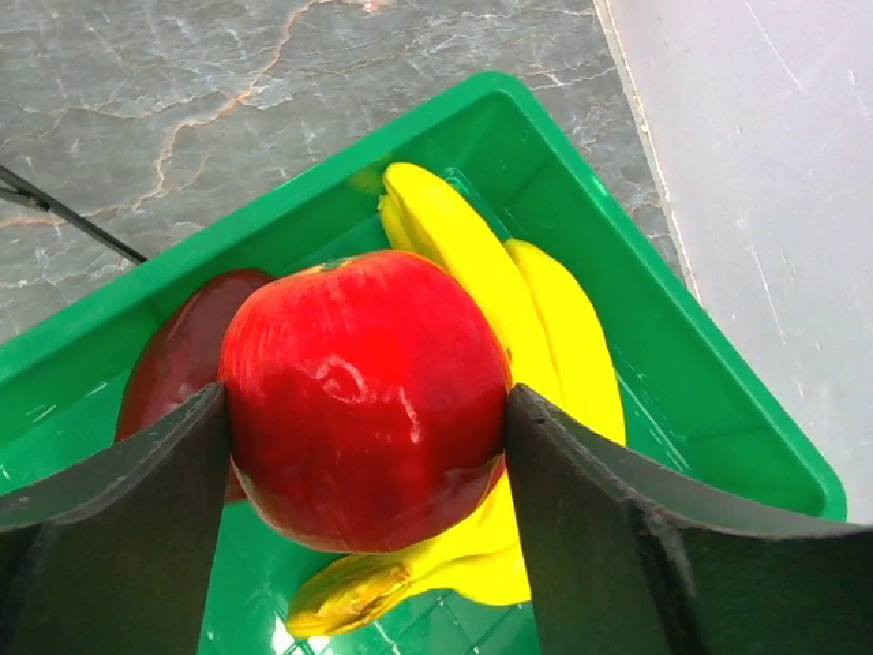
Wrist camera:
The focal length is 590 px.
**How much more forward travel do the fingers need to be level with the green tray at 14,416? Measure in mm. Just the number.**
31

**How far to the side of the end effector does the green tray lie? Measure in mm. Just the number. Count right as positive.**
-133

**Quick sanity check: is the red apple at 363,374 closer than 15 millimeters to the end effector tips?**
nope

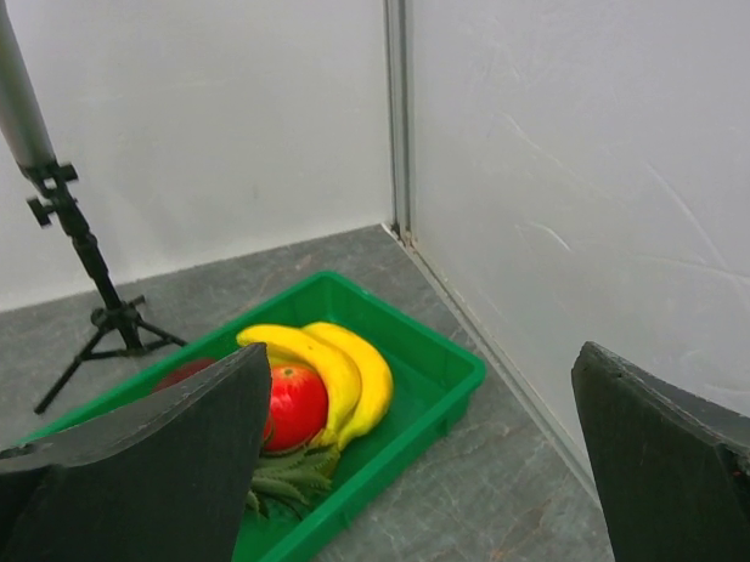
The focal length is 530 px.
**How much more forward travel do the fingers need to be level with the pineapple? Measure in mm. Just the number.**
57

**How far to the side of the end effector does the pineapple lie? Measure in mm. Just the number. Count right as positive.**
-103

**Quick sanity check: is the red apple at 298,409 closer than 200 millimeters to the end effector tips?**
nope

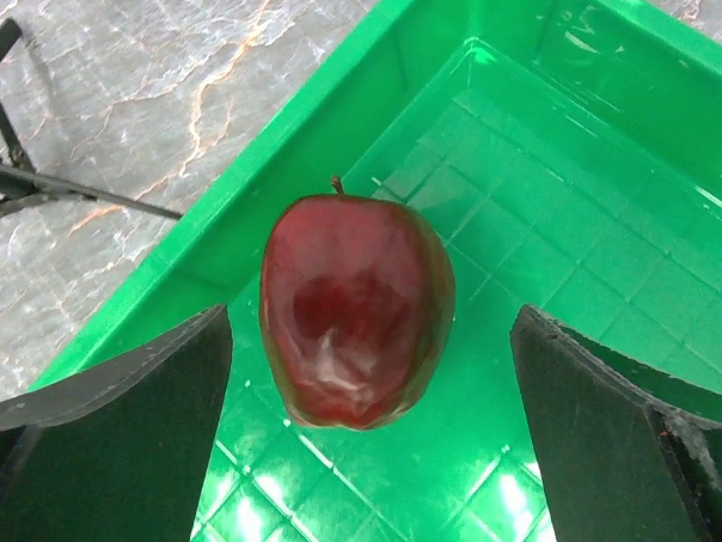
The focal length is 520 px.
**How much more forward travel do the fingers need to be level with the red apple? Measure in mm. Just the number.**
15

**How far to the side of the end effector does the red apple lie? Measure in mm. Just the number. Use signs: + is right.**
-5

